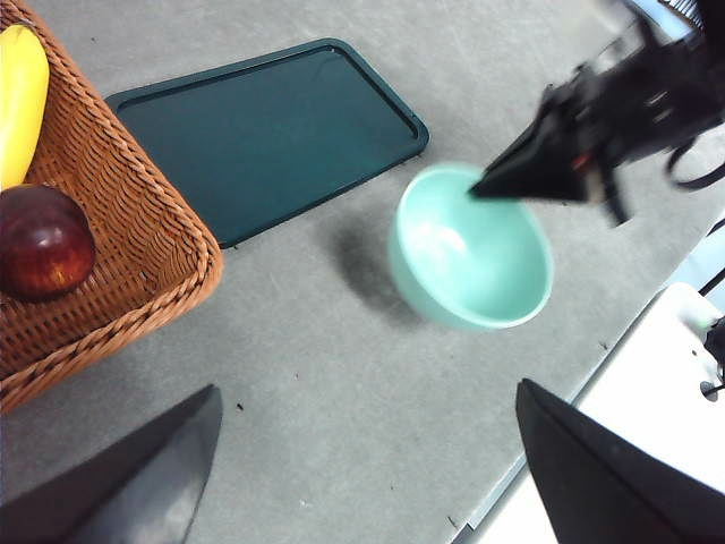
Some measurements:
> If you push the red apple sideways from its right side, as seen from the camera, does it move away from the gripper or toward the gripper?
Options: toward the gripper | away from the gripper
away from the gripper
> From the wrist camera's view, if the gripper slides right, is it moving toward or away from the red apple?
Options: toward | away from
away from
